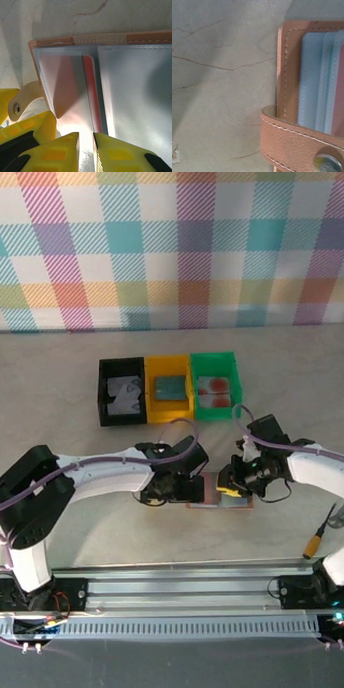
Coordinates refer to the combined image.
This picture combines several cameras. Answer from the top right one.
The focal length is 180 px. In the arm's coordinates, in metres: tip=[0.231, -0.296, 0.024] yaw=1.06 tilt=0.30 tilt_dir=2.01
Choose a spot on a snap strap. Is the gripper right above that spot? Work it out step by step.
Snap strap: pixel (294, 146)
Where the gripper would land: (232, 157)
Error right in the image ≈ 0.018 m
Error up in the image ≈ 0.021 m
Image right, in the arm's axes = (cos(yaw), sin(yaw)) = (cos(1.06), sin(1.06)) = (0.489, 0.872)
Image up, in the arm's axes = (-sin(yaw), cos(yaw)) = (-0.872, 0.489)
Move = error right * image right + error up * image up = 0.018 * (0.489, 0.872) + 0.021 * (-0.872, 0.489) = (-0.010, 0.026) m
New position = tip + move = (0.231, -0.296) + (-0.010, 0.026) = (0.221, -0.270) m
Distance to move = sqrt((-0.010)^2 + 0.026^2) = 0.028 m
Lined up (within 0.02 m)? 0.028 >= 0.02, so no
